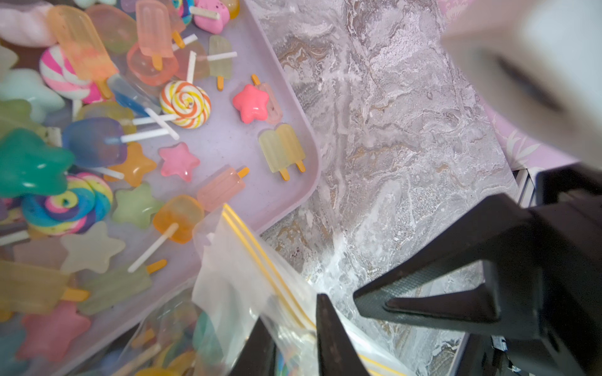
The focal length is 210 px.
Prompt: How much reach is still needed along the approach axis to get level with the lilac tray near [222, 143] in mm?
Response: 71

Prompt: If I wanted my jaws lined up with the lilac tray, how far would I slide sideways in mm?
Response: left 49

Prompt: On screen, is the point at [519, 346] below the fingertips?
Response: yes

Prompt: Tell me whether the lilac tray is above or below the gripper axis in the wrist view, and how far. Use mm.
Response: up 49

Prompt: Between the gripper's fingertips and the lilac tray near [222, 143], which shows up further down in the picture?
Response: the gripper's fingertips

